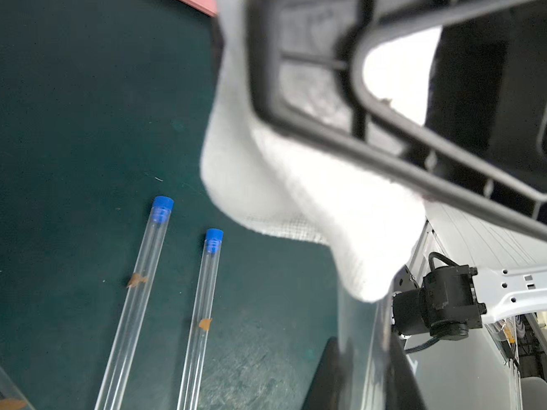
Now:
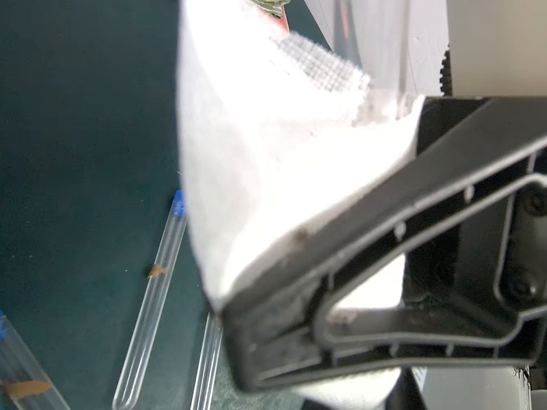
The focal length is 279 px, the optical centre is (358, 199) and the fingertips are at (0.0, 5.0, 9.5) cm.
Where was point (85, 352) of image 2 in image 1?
[61, 367]
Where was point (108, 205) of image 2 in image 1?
[82, 214]
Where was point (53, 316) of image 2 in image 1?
[25, 332]
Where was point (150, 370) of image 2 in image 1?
[132, 381]
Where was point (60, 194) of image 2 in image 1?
[30, 205]
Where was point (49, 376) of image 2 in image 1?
[23, 393]
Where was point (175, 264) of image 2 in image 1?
[155, 273]
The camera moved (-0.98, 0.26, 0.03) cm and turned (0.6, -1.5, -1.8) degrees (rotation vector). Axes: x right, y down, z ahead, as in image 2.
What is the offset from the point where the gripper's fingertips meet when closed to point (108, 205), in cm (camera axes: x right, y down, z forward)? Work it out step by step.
Same point in image 1: (82, 214)
Lens distortion: small, but non-square pixels can throw off triangulation
Estimated depth ≈ 22.1 cm
Right of the camera = (x − centre x) × depth / focal length = (108 − 358) × 22.1 / 279 = -19.8 cm
Down from the camera = (y − centre y) × depth / focal length = (205 − 199) × 22.1 / 279 = 0.5 cm
From the fingertips = (right, down, depth) − fingertips = (-19.8, 0.5, 22.1) − (0.0, 5.0, 9.5) = (-19.8, -4.5, 12.6) cm
Is that point where the fingertips would close? no
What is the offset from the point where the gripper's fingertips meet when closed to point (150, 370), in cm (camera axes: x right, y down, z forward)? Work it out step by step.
Same point in image 1: (132, 381)
Lens distortion: small
With the camera's turn undone = (132, 381) rotated by (-0.6, 1.5, 1.8) degrees = (137, 374)
Parallax in x = 137 − 150 = -13 px
Pixels from centre = 137 − 358 = -221 px
Depth = (focal length × move right − pixels from centre × move ahead) / parallax = (279 × (-0.98) − (-221) × 0.03) / (-13) = (-273.42 − (-6.63)) / (-13) = -266.79 / (-13) = 20.5 cm
Right of the camera ≈ -15.3 cm
Down from the camera ≈ 11.8 cm
From the fingertips = (right, down, depth) − fingertips = (-15.3, 11.8, 20.5) − (0.0, 5.0, 9.5) = (-15.3, 6.8, 11.0) cm
Is that point where the fingertips would close? no
